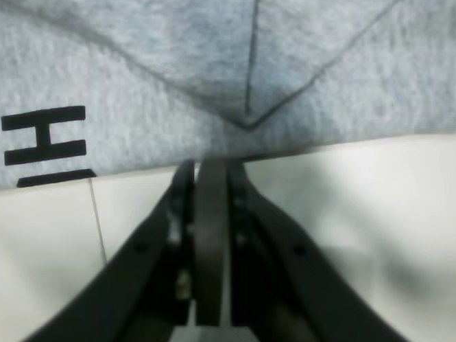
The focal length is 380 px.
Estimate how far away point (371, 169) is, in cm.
12.7
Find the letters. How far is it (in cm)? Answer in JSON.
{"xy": [45, 143], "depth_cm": 13.9}
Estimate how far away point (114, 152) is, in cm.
13.7
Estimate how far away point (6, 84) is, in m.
0.138
